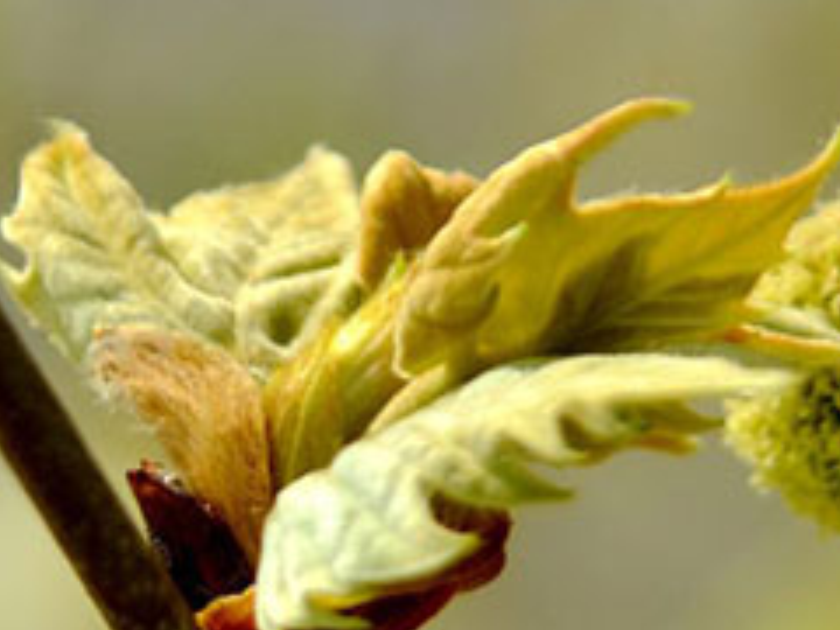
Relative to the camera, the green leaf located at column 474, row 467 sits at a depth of 4 in.
